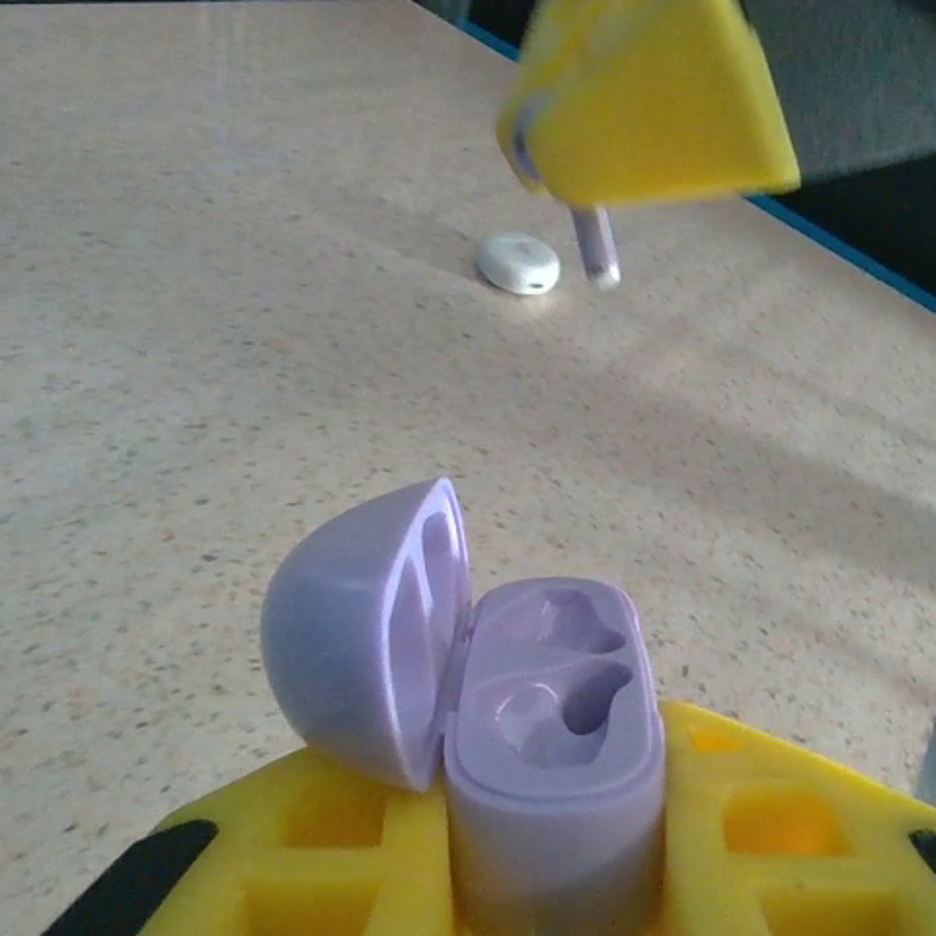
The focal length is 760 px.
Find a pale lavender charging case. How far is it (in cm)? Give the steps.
Pixel: (525, 691)
Endpoints: (333, 519), (655, 880)
Span in pixels = √((655 - 333)² + (880 - 519)²) = 484 px
Actual span ≈ 4.6 cm
Depth = focal length · actual span / span in pixels = 760 · 4.6 / 484 = 7.2 cm
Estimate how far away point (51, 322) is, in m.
0.324
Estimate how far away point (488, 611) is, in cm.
8.9
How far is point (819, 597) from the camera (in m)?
0.354
